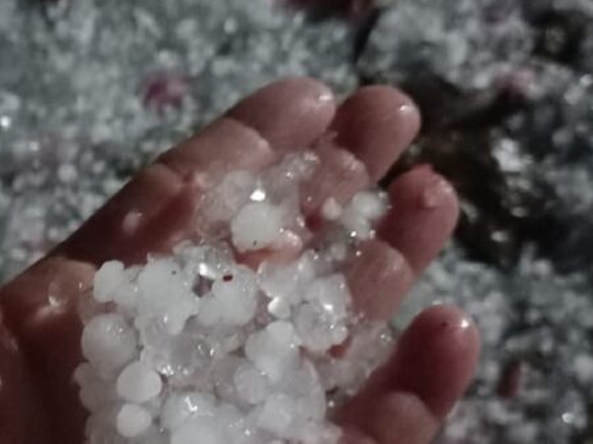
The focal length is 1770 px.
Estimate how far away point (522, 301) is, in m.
0.415
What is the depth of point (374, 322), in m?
0.380
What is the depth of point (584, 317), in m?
0.414
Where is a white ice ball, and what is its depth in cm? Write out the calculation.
Pixel: (109, 342)
Edge pixels: (107, 313), (111, 371)
Size in pixels = √((111 - 107)² + (371 - 313)²) = 58 px
Physical size ≈ 1.2 cm
Distance from the camera = focal length × physical size / size in pixels = 1770 × 1.2 / 58 = 36.6 cm
